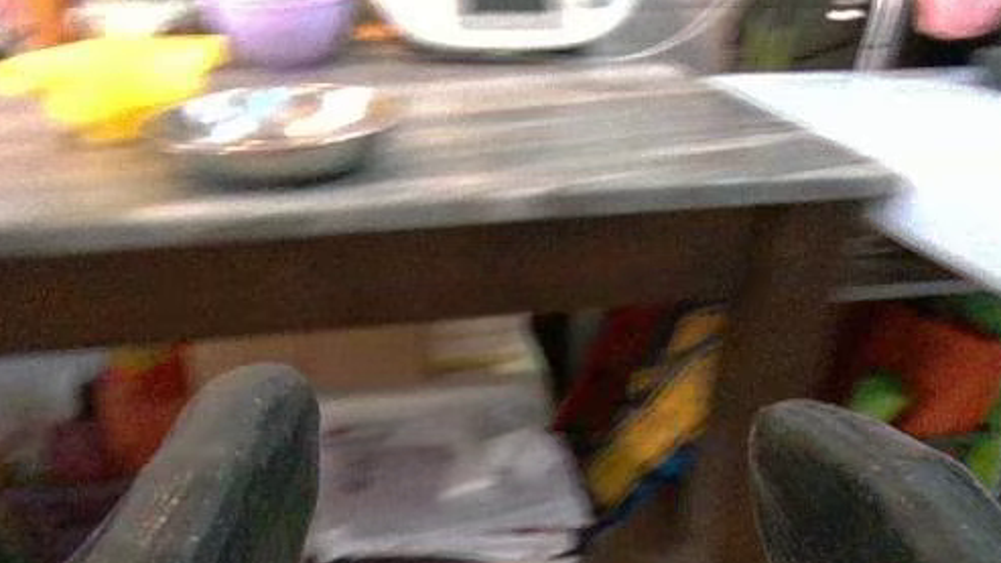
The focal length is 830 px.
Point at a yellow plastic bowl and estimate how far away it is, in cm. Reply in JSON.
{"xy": [98, 86], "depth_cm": 54.3}
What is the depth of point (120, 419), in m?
1.071
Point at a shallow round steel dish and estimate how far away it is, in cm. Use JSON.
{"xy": [283, 151], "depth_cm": 46.5}
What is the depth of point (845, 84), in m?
0.769
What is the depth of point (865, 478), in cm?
7.9
